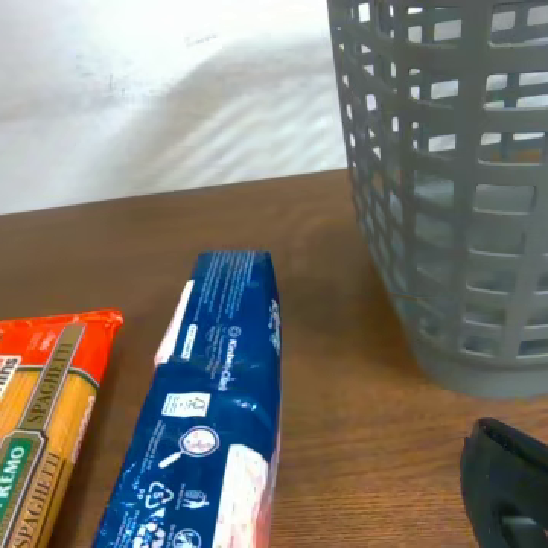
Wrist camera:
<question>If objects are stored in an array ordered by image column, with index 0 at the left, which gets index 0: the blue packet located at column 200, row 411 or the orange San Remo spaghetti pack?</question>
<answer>the orange San Remo spaghetti pack</answer>
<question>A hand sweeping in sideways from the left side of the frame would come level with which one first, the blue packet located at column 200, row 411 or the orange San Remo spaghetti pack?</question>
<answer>the orange San Remo spaghetti pack</answer>
